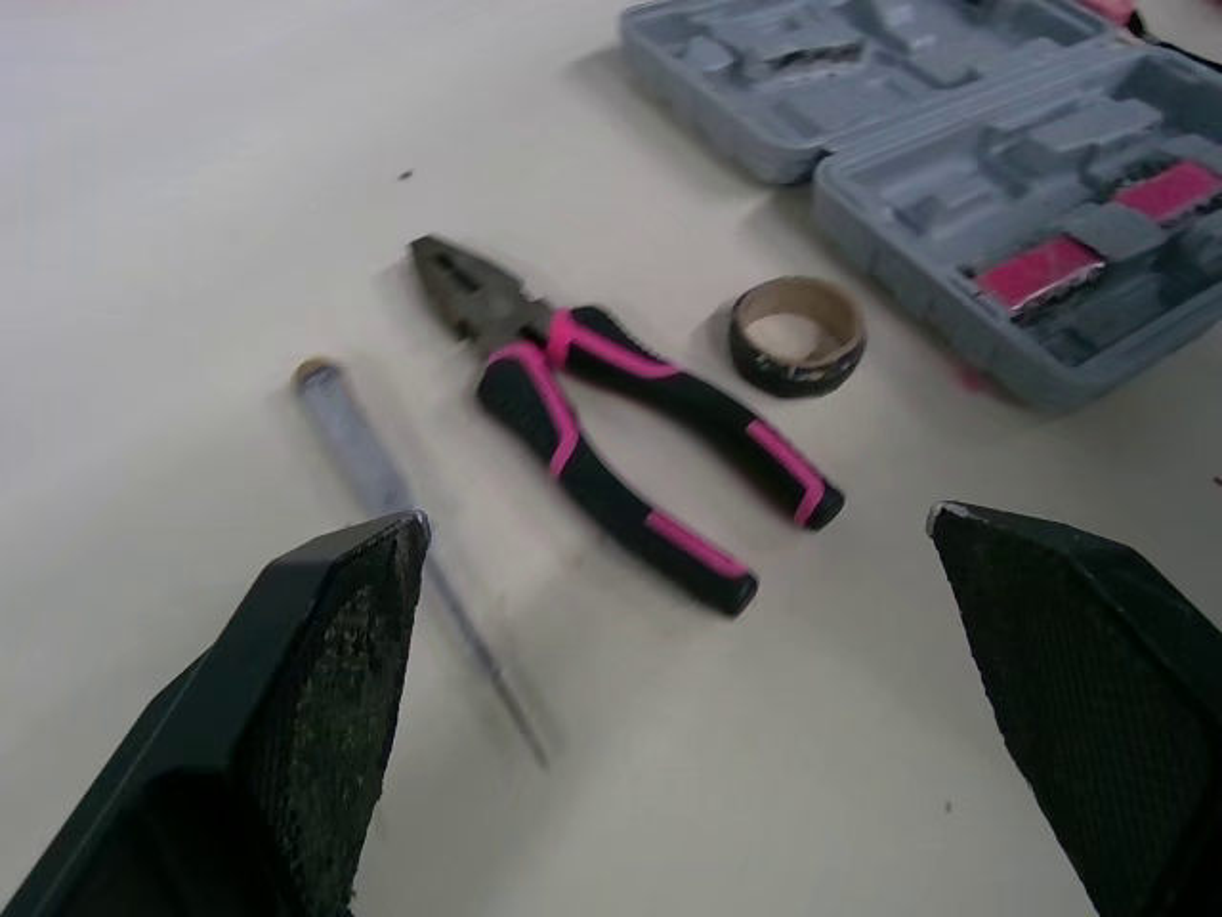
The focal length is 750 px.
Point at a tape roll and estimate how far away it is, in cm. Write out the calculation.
Position in the image: (816, 373)
Opposite edges: (730, 337), (865, 337)
Span in the image = 865 - 730 = 135 px
Actual span ≈ 3.9 cm
Depth = focal length × actual span / span in the image = 750 × 3.9 / 135 = 21.7 cm
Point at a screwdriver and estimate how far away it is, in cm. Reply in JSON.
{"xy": [319, 383], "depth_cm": 21.1}
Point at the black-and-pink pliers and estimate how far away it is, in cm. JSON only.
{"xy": [527, 339], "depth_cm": 21.8}
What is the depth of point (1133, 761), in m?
0.065
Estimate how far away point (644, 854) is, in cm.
15.3
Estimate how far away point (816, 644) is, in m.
0.181
